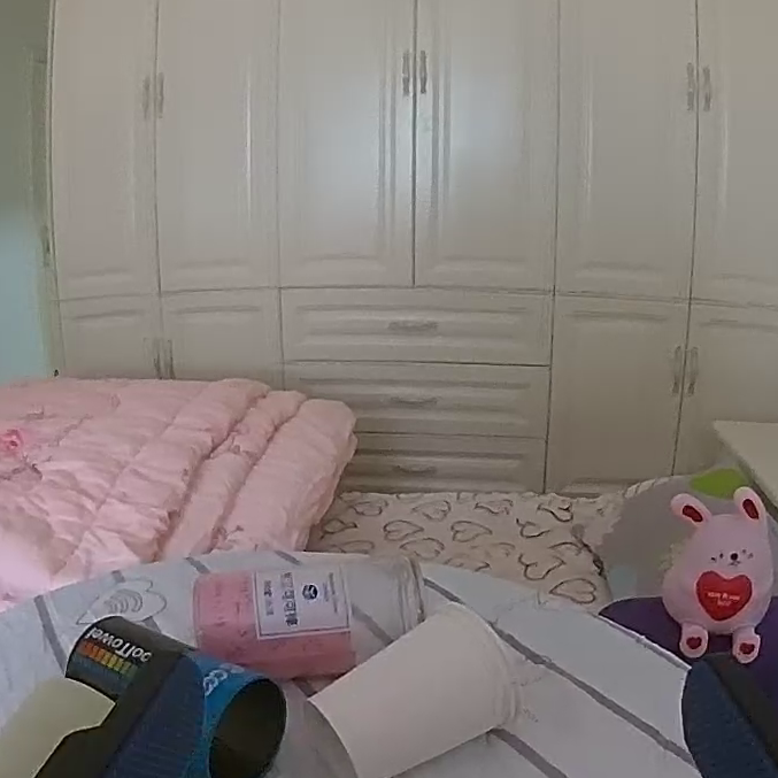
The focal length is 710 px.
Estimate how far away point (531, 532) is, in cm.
150.8
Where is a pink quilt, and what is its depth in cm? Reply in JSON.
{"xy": [53, 483], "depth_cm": 106.9}
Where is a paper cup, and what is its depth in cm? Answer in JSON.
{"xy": [443, 685], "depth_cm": 32.9}
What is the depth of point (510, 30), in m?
1.657
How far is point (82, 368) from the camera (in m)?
2.115
